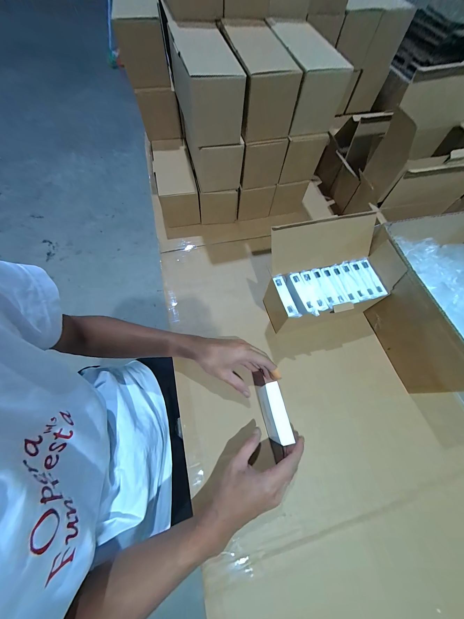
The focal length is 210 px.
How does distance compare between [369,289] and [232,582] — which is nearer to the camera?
[232,582]

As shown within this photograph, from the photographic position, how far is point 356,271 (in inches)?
16.66

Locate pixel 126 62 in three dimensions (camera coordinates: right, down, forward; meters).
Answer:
(-0.292, -0.686, 0.577)

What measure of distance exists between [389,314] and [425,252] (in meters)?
0.192

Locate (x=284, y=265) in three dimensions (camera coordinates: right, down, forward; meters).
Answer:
(0.101, -0.085, 0.400)

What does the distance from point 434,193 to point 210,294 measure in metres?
0.576

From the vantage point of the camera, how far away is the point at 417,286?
1.149ft

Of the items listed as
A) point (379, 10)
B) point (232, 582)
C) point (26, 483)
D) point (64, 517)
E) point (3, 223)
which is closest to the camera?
point (26, 483)

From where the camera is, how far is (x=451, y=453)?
0.371 meters

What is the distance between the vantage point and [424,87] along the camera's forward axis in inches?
14.78

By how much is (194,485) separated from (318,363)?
313mm

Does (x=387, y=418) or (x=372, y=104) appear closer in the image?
(x=387, y=418)

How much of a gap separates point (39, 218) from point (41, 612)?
6.621ft

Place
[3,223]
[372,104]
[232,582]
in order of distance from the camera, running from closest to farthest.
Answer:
[232,582], [372,104], [3,223]

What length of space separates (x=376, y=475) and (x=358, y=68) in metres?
0.975

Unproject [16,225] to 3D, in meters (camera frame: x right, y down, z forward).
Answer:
(-1.552, -0.608, 1.498)

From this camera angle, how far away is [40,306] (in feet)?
0.940

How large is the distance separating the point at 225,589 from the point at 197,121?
29.30 inches

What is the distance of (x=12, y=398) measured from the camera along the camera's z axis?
8.09 inches

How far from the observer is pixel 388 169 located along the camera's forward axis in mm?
436

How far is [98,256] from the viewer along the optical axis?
4.750 ft

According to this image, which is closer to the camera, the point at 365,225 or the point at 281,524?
the point at 281,524

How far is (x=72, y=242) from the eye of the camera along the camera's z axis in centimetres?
147.8
